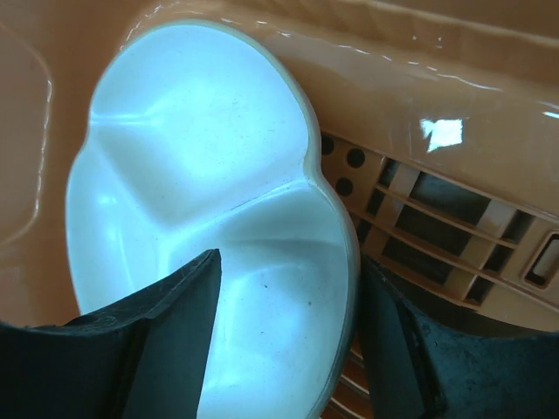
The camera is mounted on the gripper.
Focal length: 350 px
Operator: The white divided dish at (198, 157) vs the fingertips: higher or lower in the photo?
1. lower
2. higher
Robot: 2.
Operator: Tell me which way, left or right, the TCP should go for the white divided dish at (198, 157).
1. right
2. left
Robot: 2.
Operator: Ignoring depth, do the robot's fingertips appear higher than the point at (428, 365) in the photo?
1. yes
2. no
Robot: 1.
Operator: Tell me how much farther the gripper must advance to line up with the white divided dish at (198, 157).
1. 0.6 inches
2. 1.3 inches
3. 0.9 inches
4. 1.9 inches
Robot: 4.
